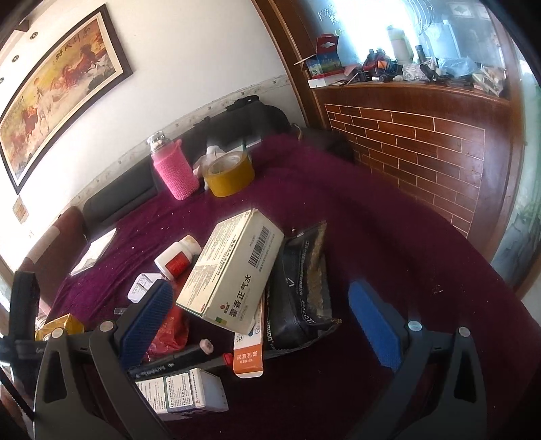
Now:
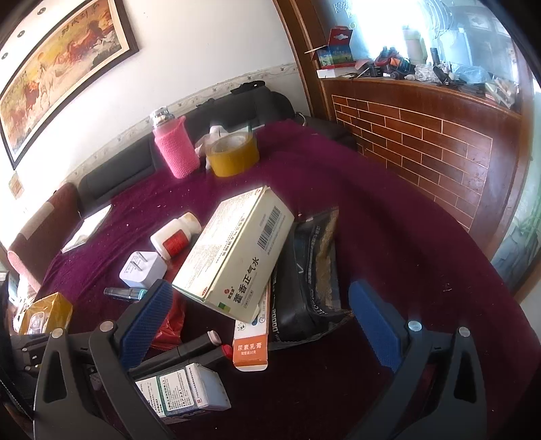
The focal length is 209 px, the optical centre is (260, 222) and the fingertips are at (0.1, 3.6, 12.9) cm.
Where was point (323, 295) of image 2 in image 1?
[314, 305]
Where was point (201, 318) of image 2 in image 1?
[204, 333]
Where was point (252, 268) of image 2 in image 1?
[244, 285]
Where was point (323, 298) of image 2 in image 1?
[315, 307]
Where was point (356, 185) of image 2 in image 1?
[346, 196]
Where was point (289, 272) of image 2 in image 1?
[280, 287]
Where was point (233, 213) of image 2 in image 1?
[226, 235]
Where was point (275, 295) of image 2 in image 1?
[269, 308]
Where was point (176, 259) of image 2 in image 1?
[179, 279]
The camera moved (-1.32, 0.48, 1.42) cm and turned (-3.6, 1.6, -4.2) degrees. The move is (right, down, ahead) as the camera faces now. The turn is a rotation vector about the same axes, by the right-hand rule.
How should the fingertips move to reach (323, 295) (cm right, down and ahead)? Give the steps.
Same point in image 1: (314, 305)
Lens distortion: small
Without the rotation = (314, 305) rotated by (3.6, -1.6, 4.2) degrees = (301, 293)
Parallax in x = 301 - 323 = -22 px
Pixels from centre = 301 - 260 = 41 px
Depth = (focal length * move right - pixels from centre * move ahead) / parallax = (209 * (-1.32) - 41 * 1.42) / (-22) = (-275.88 - 58.22) / (-22) = -334.1 / (-22) = 15.2 cm
Right of the camera ~ 4.9 cm
Down from the camera ~ 5.7 cm
Offset = (right, down, depth) - fingertips = (4.9, 5.7, 15.2) - (0.1, 3.6, 12.9) = (4.8, 2.1, 2.3) cm
Between the fingers? no
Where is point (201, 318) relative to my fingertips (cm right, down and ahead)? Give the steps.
Same point in image 1: (204, 333)
Lens distortion: too large to triangulate
Estimated depth ~ 17.5 cm
Right of the camera ~ -5.5 cm
Down from the camera ~ 9.0 cm
Offset = (right, down, depth) - fingertips = (-5.5, 9.0, 17.5) - (0.1, 3.6, 12.9) = (-5.6, 5.4, 4.6) cm
Between the fingers? no
